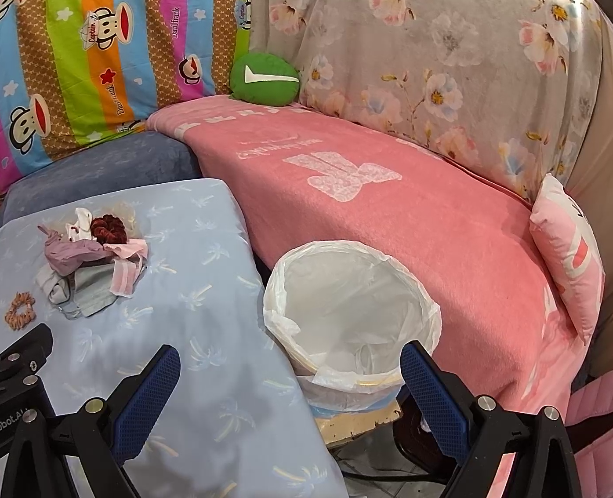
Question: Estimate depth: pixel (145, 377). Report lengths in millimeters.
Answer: 75 mm.

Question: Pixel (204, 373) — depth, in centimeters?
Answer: 26.7 cm.

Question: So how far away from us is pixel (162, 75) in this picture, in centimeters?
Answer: 86.9 cm.

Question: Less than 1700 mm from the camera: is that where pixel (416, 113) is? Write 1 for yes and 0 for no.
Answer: 1

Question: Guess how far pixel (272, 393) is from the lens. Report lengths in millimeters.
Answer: 263 mm.

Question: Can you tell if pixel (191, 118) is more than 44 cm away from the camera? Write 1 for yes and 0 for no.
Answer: 1

